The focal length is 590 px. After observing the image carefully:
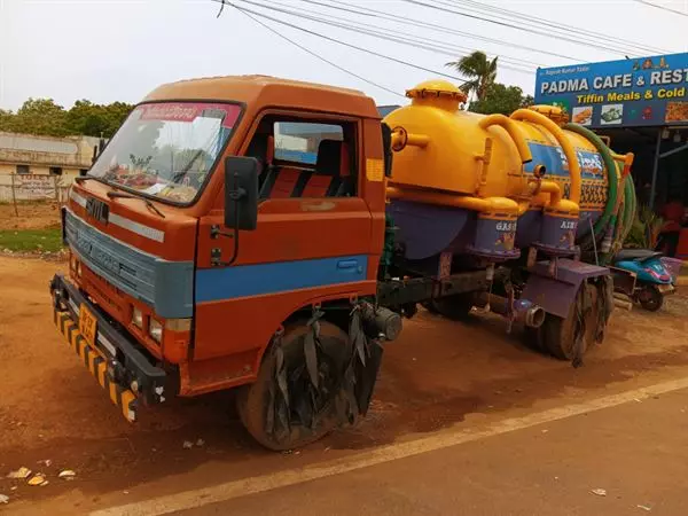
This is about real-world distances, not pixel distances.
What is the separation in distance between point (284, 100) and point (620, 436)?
3682 millimetres

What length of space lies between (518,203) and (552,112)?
6.82 ft

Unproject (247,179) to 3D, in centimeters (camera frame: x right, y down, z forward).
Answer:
(-51, -41, 309)

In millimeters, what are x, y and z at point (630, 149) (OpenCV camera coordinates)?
(8275, -3134, 17047)

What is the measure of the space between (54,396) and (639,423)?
4.83 metres

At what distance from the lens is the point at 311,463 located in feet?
13.2

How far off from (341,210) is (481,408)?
256 cm

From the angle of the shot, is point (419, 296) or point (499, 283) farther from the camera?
point (499, 283)

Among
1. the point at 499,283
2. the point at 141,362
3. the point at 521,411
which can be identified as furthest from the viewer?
the point at 499,283

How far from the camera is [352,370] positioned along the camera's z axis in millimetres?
4254

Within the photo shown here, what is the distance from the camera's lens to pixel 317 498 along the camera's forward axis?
3.51 m

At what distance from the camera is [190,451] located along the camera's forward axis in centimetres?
411

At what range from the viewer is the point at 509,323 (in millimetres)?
6652

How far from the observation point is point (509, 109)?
2908 cm

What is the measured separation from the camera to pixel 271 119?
12.4ft

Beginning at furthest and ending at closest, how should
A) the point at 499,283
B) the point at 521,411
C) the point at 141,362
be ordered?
the point at 499,283
the point at 521,411
the point at 141,362

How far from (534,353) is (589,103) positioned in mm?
10329

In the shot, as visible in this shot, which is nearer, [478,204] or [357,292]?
[357,292]

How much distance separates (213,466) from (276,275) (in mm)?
1369

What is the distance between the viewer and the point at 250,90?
3.63 meters

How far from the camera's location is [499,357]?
7062 mm

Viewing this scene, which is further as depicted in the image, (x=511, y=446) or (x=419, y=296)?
(x=419, y=296)

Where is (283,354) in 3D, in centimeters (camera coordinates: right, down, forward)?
(-40, 64, 392)
